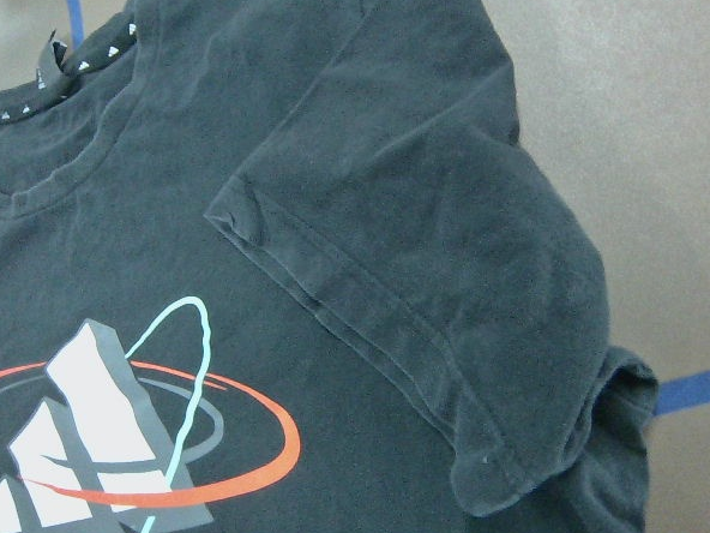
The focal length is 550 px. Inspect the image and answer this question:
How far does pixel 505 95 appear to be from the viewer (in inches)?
8.38

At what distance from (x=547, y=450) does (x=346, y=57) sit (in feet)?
0.604

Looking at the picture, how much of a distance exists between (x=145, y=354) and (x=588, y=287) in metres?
0.212

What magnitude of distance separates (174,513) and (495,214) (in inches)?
7.81

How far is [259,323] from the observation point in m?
0.258

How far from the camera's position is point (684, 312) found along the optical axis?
19.0 centimetres

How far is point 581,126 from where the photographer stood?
0.706 ft

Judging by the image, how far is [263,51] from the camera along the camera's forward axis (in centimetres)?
28.2

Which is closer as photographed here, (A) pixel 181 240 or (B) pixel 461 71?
(B) pixel 461 71

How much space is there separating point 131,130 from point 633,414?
28.1cm

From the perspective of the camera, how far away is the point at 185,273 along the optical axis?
0.921 ft

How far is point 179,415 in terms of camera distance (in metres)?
0.267

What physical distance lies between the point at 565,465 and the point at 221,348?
160mm

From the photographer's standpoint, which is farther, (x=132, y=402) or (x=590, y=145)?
(x=132, y=402)

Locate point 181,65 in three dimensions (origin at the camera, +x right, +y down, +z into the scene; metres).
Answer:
(-0.096, -0.111, 0.306)

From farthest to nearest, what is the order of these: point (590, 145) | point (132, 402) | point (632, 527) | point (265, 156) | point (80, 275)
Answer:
1. point (80, 275)
2. point (132, 402)
3. point (265, 156)
4. point (590, 145)
5. point (632, 527)

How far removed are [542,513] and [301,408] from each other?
10.3 cm

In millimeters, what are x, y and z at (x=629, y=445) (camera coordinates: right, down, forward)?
(91, 59, 184)

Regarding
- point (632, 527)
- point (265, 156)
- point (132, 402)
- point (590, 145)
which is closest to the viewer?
point (632, 527)

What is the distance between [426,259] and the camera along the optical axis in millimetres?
211

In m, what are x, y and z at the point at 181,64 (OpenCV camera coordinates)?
(-0.096, -0.112, 0.306)

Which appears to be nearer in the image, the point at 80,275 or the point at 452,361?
the point at 452,361

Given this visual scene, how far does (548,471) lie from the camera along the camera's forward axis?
168 mm
